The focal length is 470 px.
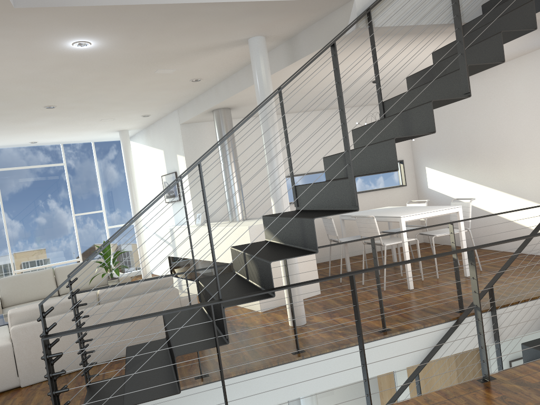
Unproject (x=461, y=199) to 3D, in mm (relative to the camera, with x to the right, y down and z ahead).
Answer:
(2111, -173, 5147)

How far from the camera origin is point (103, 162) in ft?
26.6

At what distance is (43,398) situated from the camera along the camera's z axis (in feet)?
10.2

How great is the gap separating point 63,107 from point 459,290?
4489mm

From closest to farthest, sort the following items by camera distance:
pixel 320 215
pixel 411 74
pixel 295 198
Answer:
1. pixel 320 215
2. pixel 295 198
3. pixel 411 74

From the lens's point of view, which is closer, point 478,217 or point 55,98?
point 478,217

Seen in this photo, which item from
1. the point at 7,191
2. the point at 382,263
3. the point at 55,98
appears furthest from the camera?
the point at 7,191

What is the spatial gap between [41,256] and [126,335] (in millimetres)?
4535

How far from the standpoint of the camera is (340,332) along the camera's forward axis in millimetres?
3591

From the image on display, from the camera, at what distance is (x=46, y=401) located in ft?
10.1

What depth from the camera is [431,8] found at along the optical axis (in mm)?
3457

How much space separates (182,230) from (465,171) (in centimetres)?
378

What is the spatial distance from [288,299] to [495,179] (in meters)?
3.35

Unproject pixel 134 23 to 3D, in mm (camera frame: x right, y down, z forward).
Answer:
(-920, -1292, 3166)

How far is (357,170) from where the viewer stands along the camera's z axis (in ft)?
9.09

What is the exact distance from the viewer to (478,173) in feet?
19.5

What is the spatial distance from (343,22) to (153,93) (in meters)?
2.53

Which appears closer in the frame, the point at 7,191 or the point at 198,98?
the point at 198,98

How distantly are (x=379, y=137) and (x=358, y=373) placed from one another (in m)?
1.66

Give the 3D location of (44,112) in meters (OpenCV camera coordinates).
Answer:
(-2.58, -1.16, 5.33)

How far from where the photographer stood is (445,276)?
4.89 m

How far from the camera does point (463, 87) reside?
251cm

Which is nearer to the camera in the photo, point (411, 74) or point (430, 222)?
point (411, 74)
